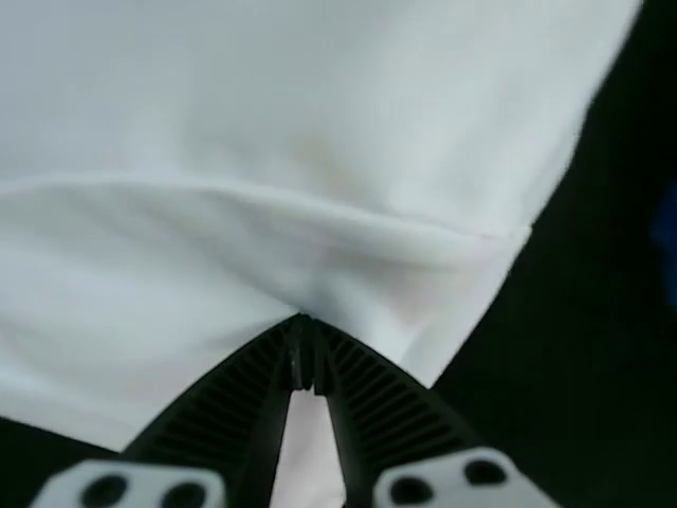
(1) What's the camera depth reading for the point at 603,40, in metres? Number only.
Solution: 0.101
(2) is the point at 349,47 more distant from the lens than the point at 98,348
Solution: no
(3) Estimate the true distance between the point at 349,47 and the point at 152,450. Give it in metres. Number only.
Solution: 0.092
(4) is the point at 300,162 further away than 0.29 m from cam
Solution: no
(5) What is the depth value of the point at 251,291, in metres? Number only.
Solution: 0.137
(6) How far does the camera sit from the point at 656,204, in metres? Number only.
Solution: 0.113
